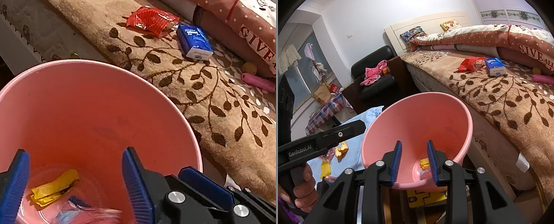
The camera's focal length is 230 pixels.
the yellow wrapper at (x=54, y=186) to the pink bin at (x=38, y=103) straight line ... 17.7cm
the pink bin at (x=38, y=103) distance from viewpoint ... 25.1cm
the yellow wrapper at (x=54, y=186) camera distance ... 35.8cm
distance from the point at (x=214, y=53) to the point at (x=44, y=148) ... 39.3cm
